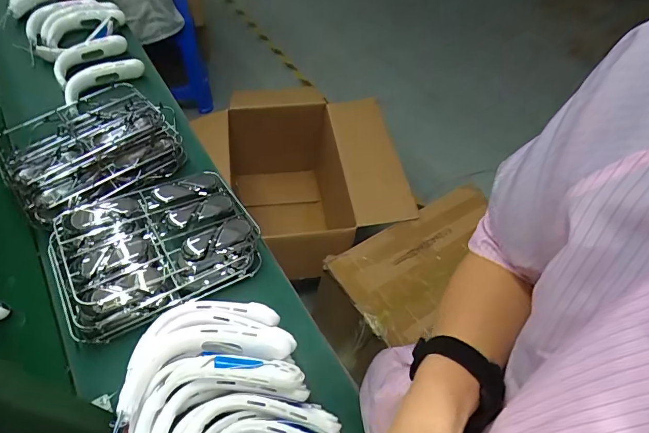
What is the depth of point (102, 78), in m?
0.995
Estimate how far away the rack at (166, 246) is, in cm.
72.9
